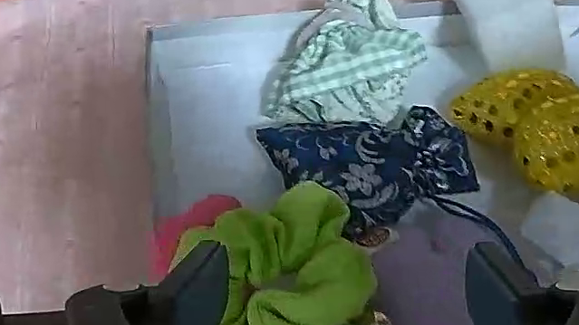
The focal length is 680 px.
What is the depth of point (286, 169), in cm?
30.6
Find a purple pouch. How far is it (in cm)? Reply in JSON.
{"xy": [428, 274], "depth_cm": 26.4}
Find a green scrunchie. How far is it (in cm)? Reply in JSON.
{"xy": [294, 291], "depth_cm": 22.6}
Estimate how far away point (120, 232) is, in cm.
30.2
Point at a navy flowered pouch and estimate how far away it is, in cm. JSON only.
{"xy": [368, 157], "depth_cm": 30.7}
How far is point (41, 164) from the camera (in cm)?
32.6
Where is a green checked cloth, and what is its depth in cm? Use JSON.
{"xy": [347, 60], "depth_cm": 32.4}
